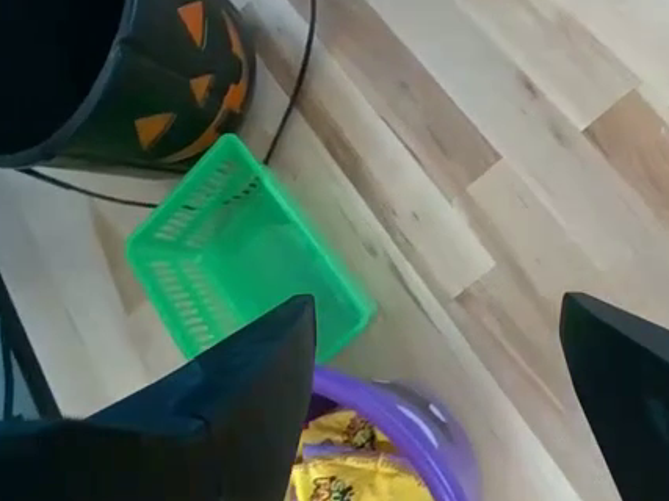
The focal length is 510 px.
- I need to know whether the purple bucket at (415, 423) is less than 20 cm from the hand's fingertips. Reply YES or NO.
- YES.
